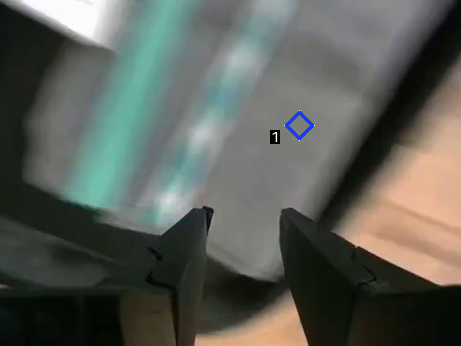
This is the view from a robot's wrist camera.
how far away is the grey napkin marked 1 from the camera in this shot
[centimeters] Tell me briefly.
Looks like 16.2 cm.
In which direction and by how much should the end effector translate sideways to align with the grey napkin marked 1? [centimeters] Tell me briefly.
Close to 3.0 cm right.
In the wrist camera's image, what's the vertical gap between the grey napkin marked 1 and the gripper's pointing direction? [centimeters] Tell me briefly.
Around 2.1 cm up, I think.
